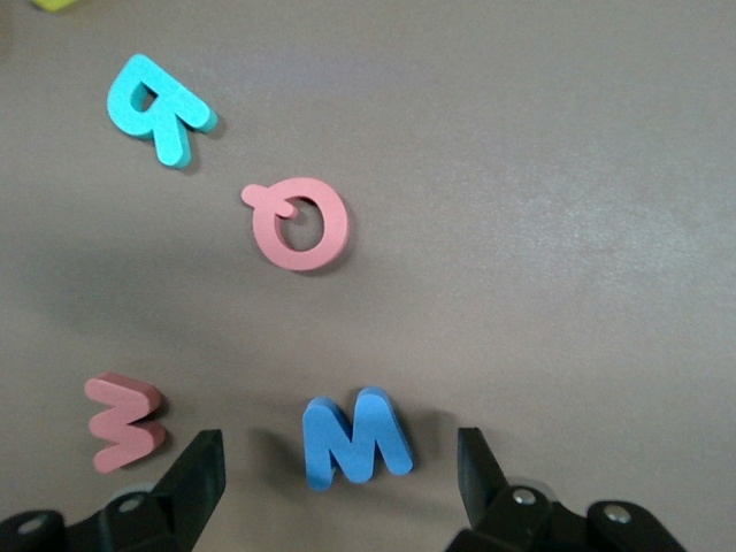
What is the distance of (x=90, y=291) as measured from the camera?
0.539 ft

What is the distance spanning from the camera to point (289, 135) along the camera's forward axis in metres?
0.157

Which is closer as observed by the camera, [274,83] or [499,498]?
[499,498]

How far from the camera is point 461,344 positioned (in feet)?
0.519

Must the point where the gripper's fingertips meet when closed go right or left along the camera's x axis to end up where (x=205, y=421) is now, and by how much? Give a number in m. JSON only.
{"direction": "left", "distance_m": 0.051}

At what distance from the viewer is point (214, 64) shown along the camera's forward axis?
6.19 inches

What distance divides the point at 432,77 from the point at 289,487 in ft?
0.513

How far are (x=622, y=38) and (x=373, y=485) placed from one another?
0.588 ft

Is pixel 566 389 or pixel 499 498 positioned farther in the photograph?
pixel 566 389

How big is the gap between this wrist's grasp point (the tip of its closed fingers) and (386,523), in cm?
3.6

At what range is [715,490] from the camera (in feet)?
0.514

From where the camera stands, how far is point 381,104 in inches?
6.10

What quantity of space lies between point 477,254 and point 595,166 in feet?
0.164

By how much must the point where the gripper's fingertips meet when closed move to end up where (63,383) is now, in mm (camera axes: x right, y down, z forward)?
(-105, -20, 3)

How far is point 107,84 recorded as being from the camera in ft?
0.523

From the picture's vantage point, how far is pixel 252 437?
164 mm

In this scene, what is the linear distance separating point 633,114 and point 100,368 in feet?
0.694

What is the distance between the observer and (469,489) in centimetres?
13.2

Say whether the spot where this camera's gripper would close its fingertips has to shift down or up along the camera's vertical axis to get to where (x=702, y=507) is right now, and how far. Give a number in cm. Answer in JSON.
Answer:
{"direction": "down", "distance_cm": 2.2}

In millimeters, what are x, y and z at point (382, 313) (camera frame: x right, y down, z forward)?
(4, 13, 159)

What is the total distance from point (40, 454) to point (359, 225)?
0.493 feet

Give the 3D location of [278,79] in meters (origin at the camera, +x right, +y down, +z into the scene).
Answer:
(-0.032, -0.070, 0.156)

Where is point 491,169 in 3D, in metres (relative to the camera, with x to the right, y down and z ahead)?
(0.042, -0.038, 0.154)

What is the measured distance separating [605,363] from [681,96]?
0.095 m

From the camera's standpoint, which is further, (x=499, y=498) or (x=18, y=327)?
(x=18, y=327)
